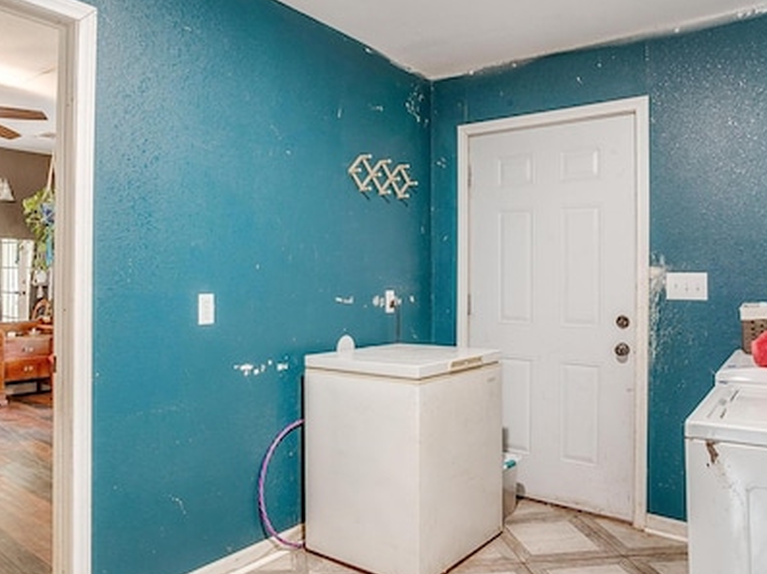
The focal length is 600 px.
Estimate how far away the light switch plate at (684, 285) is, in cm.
268.8
